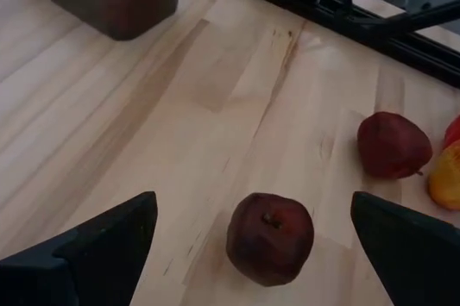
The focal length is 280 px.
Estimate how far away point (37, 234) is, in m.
0.219
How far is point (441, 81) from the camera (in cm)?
46.3
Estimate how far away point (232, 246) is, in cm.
19.8
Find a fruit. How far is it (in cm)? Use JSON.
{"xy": [271, 231], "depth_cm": 18.9}
